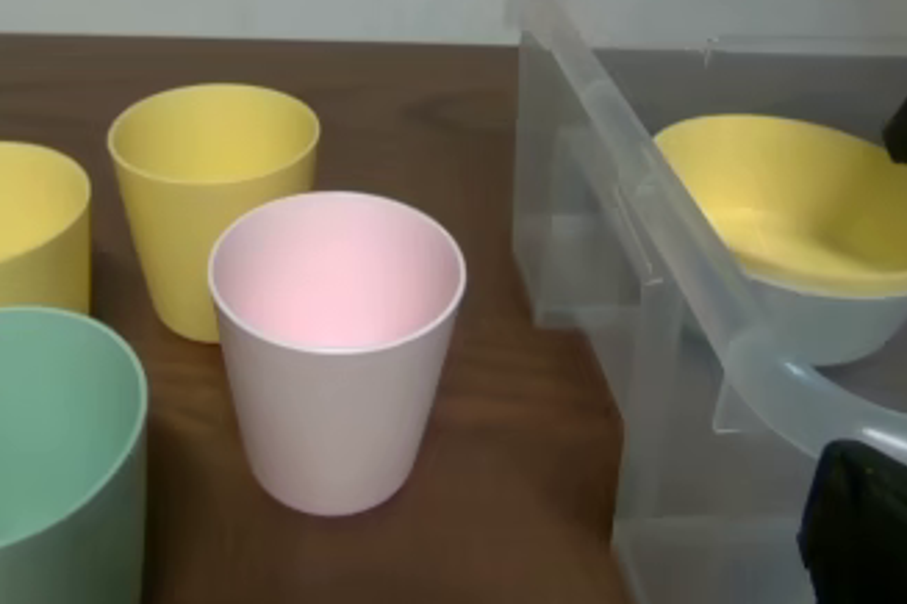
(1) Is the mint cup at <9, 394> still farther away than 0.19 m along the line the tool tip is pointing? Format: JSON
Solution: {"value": false}
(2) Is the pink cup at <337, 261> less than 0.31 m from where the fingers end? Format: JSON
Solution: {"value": true}
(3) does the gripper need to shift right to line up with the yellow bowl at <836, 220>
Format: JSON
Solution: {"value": true}
